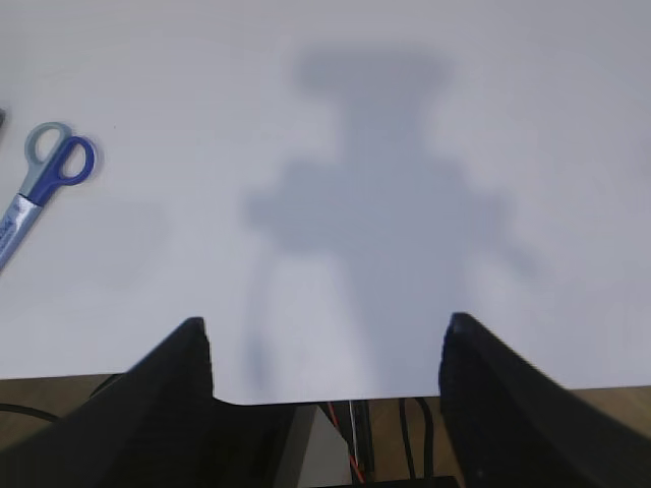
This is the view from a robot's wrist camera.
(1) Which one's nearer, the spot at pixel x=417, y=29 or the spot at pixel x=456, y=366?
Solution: The spot at pixel x=456, y=366.
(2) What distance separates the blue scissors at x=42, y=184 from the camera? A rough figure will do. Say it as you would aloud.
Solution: Thirty-four centimetres.
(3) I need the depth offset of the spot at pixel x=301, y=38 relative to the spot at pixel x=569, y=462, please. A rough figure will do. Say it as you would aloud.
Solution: Twenty-eight centimetres.
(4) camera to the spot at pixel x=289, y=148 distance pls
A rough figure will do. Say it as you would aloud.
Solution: Thirty-four centimetres.
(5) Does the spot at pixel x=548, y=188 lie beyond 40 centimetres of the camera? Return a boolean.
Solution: False
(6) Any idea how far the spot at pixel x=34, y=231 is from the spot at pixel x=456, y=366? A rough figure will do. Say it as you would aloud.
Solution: Thirty-three centimetres.
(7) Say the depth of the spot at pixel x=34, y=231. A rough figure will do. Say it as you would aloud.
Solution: Thirty-five centimetres.
